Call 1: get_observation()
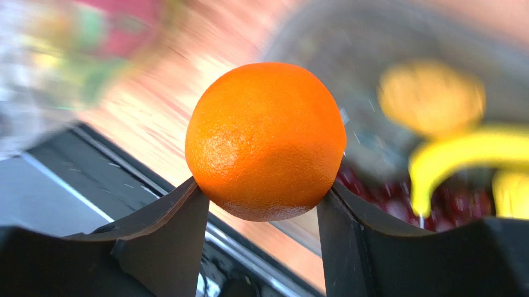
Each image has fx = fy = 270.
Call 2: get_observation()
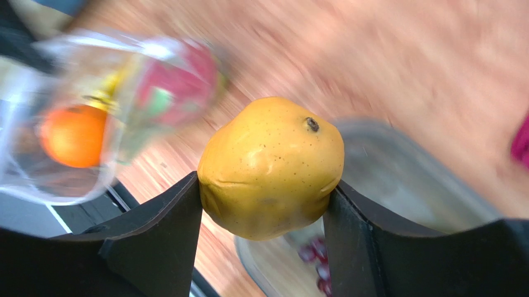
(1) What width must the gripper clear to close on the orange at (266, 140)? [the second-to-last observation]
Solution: 6.4 cm
